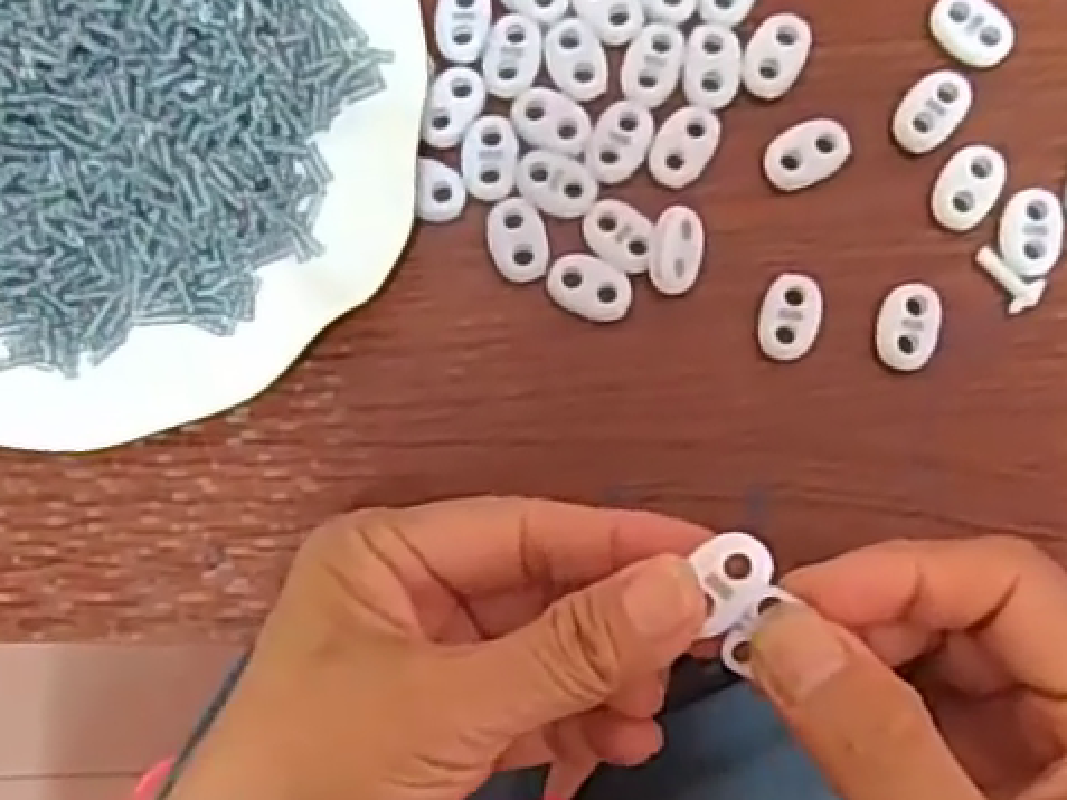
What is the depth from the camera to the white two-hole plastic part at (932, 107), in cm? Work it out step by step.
Edge pixels: (960, 73), (903, 150)
Real span parallel to the image plane ≈ 2.5 cm
Apparent span = √((960 − 903)² + (150 − 73)²) = 96 px
Focal length ≈ 1270 px
Distance from the camera = focal length × real span ÷ apparent span = 1270 × 2.5 ÷ 96 = 33.1 cm
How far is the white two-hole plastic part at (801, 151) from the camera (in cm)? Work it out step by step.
Edge pixels: (764, 176), (848, 133)
Real span parallel to the image plane ≈ 2.5 cm
Apparent span = √((848 − 764)² + (176 − 133)²) = 94 px
Distance from the camera = focal length × real span ÷ apparent span = 1270 × 2.5 ÷ 94 = 33.8 cm
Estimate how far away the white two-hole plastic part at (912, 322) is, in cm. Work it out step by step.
Edge pixels: (908, 283), (908, 374)
Real span parallel to the image plane ≈ 2.4 cm
Apparent span = 374 − 283 = 91 px
Distance from the camera = focal length × real span ÷ apparent span = 1270 × 2.4 ÷ 91 = 33.5 cm
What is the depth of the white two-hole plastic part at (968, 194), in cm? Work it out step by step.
Edge pixels: (969, 145), (969, 231)
Real span parallel to the image plane ≈ 2.3 cm
Apparent span = 231 − 145 = 86 px
Distance from the camera = focal length × real span ÷ apparent span = 1270 × 2.3 ÷ 86 = 34.0 cm
